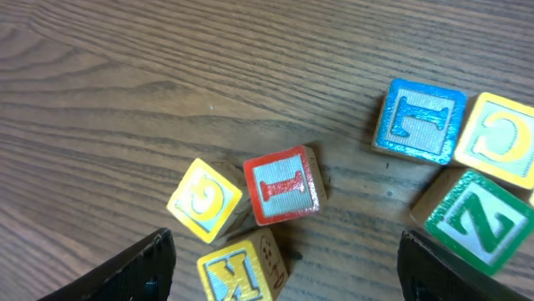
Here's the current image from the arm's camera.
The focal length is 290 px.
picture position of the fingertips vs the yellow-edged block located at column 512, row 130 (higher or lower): lower
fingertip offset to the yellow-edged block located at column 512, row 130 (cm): right by 8.6, up by 2.8, forward by 3.0
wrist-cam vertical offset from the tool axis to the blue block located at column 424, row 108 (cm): up by 3.3
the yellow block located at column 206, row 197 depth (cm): 13.7
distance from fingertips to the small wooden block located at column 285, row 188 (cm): 3.6
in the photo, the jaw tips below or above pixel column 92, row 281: above
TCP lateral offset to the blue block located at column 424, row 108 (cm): right by 5.6
